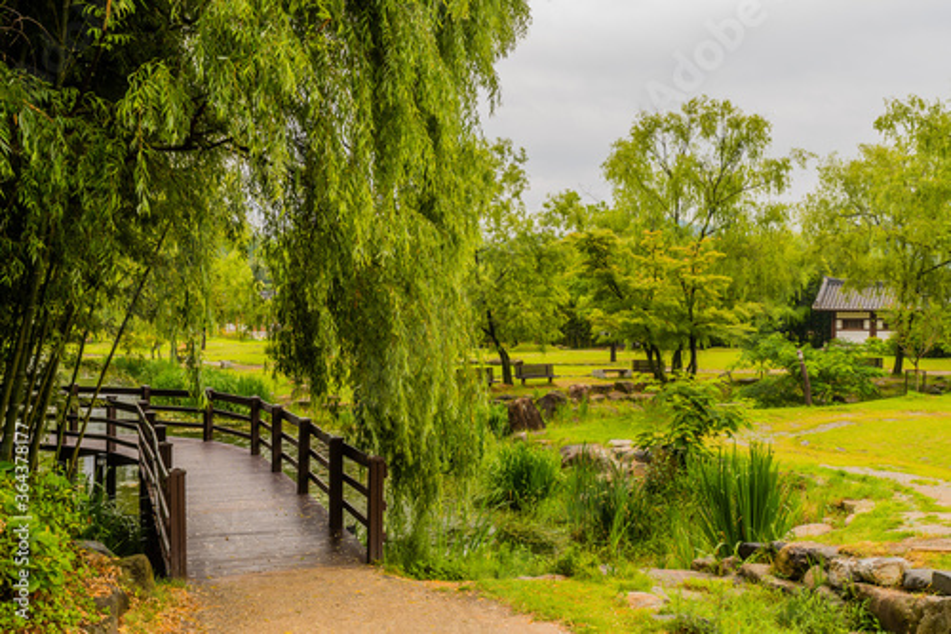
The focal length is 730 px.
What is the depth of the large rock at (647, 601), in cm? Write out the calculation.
Endpoints: (625, 599), (665, 602)
Physical span ≈ 33.1 cm
Apparent span = sqrt((665 - 625)^2 + (602 - 599)^2) = 40 px
Distance from the camera = focal length * physical span / apparent span = 730 * 33.1 / 40 = 604.1 cm
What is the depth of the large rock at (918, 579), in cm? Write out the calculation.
Endpoints: (902, 580), (932, 580)
Physical span ≈ 22.3 cm
Apparent span = 932 - 902 = 30 px
Distance from the camera = focal length * physical span / apparent span = 730 * 22.3 / 30 = 542.6 cm
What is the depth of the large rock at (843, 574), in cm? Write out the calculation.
Endpoints: (841, 557), (841, 589)
Physical span ≈ 25.8 cm
Apparent span = 589 - 557 = 32 px
Distance from the camera = focal length * physical span / apparent span = 730 * 25.8 / 32 = 588.6 cm
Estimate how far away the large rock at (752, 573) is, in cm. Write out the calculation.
Endpoints: (737, 573), (770, 573)
Physical span ≈ 30.7 cm
Apparent span = 770 - 737 = 33 px
Distance from the camera = focal length * physical span / apparent span = 730 * 30.7 / 33 = 679.1 cm
